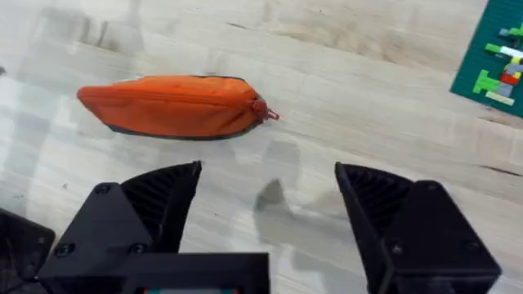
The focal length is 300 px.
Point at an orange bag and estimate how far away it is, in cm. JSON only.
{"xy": [181, 106], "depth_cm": 35.6}
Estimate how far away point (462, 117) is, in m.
0.387
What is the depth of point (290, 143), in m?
0.415
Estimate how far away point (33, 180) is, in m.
0.464
